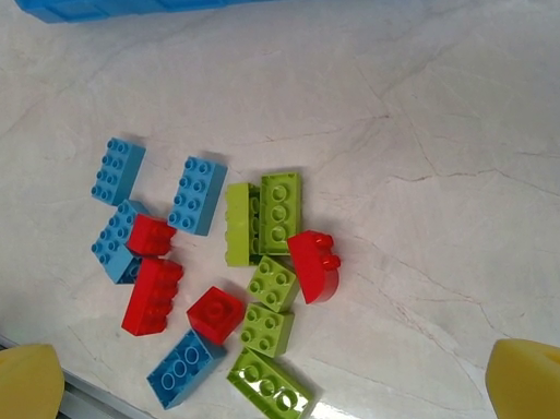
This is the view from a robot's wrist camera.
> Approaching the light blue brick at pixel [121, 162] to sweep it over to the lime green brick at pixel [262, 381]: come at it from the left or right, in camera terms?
Left.
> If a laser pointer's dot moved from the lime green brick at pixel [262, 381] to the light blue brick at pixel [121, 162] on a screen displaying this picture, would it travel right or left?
Left.
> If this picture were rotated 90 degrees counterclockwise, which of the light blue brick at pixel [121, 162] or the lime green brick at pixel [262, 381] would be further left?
The light blue brick.
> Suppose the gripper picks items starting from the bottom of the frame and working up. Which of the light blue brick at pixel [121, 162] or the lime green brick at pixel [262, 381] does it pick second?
The light blue brick.
